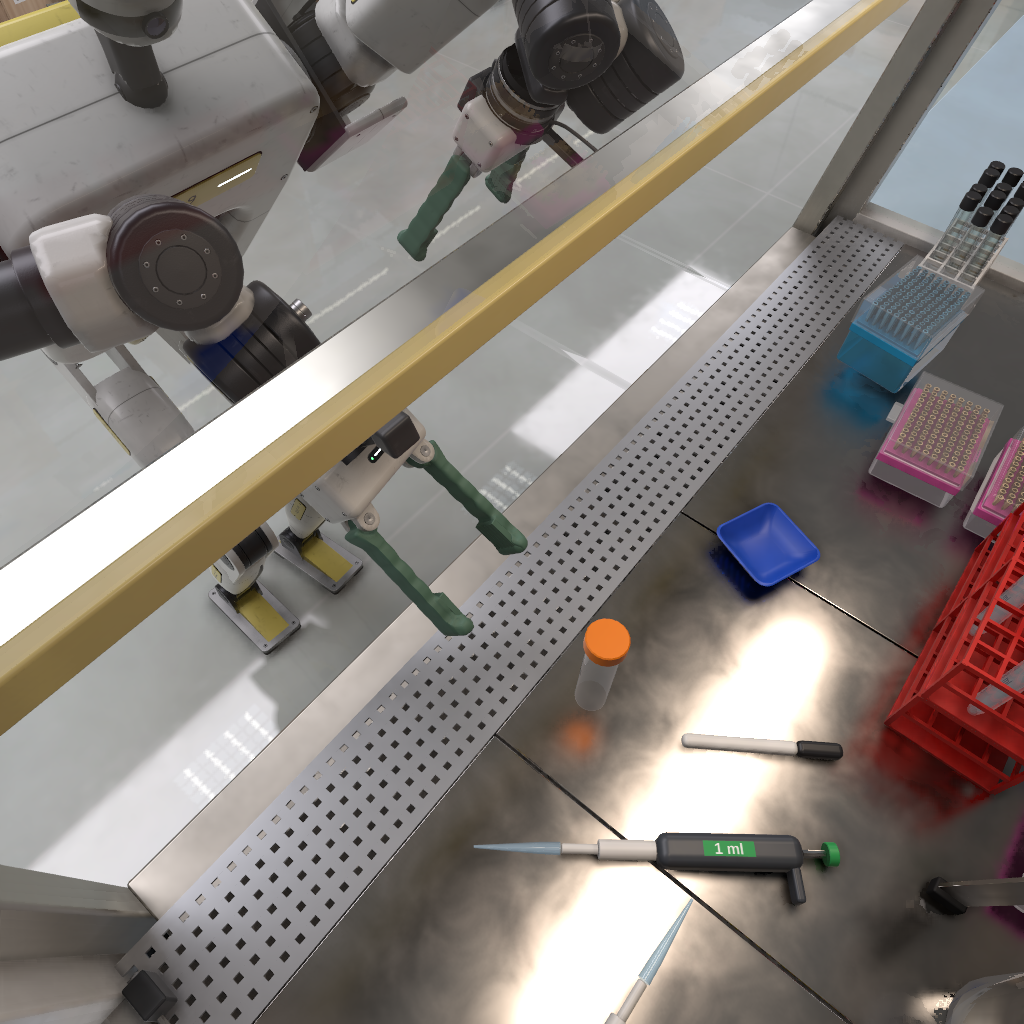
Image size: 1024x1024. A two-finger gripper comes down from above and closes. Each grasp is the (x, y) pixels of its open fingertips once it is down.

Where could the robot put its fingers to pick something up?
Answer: [[569, 644], [636, 667]]

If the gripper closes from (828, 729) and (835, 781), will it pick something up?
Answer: No

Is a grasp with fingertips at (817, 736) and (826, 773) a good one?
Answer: No

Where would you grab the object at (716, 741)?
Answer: [[757, 731], [761, 768]]

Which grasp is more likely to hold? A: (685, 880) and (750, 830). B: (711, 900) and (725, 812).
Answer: B

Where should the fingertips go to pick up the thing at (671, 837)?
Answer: [[636, 878], [639, 827]]

